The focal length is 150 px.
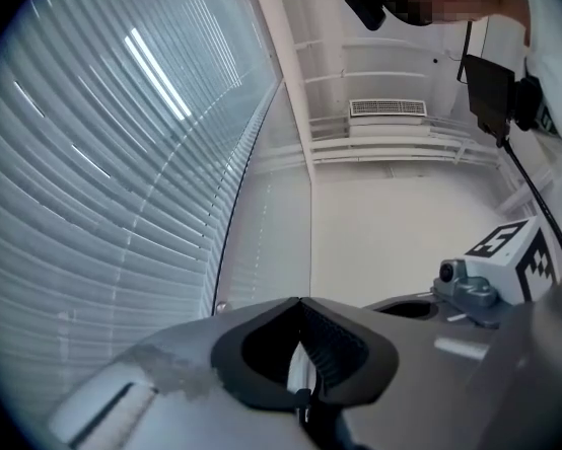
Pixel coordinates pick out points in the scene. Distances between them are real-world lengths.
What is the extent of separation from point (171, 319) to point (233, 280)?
0.507 feet

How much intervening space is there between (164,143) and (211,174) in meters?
0.108

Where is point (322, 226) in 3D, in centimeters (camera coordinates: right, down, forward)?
(42.2, 1.8, 153.4)

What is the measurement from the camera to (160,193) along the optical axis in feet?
0.609

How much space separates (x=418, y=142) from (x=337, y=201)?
119.5 cm

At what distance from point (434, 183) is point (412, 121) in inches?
37.78

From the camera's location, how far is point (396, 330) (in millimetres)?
48

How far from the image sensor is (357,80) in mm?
1155

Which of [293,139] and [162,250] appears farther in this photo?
[293,139]

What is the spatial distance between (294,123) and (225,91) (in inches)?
32.31

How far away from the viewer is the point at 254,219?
0.428 m

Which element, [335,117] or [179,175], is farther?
[335,117]

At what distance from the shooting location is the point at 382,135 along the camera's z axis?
1.257 m

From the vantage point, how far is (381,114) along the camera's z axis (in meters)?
1.099

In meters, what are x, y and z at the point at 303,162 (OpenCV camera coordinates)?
(0.198, -0.556, 1.283)

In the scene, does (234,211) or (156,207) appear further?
(234,211)

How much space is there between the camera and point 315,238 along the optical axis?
1.495 meters

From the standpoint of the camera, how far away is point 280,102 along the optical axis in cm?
66.0

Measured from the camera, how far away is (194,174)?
242 millimetres

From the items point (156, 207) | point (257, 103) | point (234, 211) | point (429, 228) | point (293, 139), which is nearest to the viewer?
point (156, 207)

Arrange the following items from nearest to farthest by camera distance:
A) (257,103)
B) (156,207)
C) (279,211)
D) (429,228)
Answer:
(156,207) < (257,103) < (279,211) < (429,228)

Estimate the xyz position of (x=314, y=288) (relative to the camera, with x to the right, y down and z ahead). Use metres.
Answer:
(0.305, 0.588, 1.333)

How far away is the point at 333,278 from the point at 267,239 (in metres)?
1.074
